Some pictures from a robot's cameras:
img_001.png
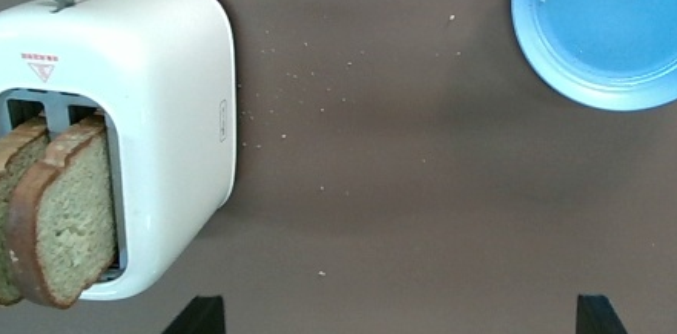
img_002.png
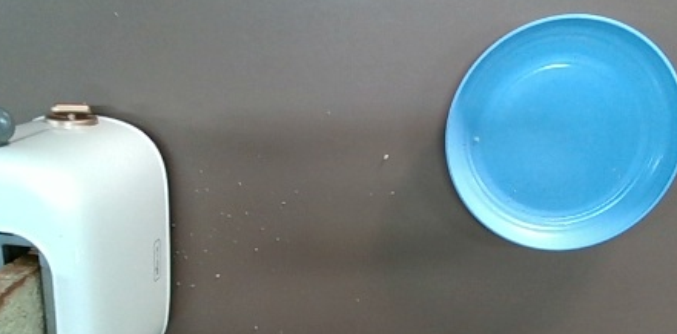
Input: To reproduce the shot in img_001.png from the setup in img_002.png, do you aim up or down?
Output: Down.
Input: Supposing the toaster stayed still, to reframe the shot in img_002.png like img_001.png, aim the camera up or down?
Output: Down.
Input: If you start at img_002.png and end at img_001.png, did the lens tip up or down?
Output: Down.
